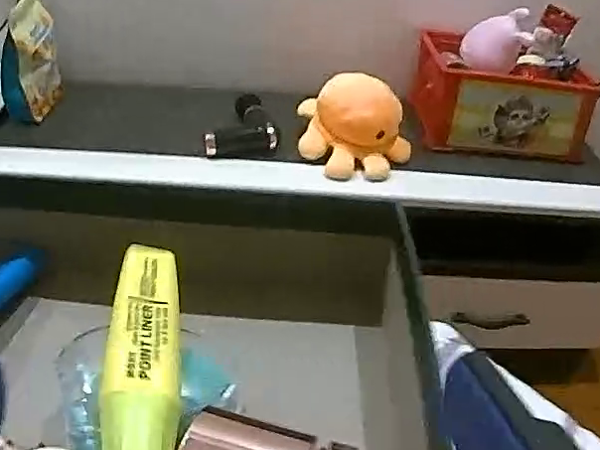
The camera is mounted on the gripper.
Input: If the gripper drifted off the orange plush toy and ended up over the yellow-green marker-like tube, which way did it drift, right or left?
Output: left
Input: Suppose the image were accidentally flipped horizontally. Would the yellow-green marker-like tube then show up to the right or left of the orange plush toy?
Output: right
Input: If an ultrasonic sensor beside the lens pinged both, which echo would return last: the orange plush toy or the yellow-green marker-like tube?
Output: the orange plush toy
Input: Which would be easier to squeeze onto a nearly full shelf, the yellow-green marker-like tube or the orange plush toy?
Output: the yellow-green marker-like tube
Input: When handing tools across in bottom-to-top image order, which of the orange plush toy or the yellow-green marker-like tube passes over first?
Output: the yellow-green marker-like tube
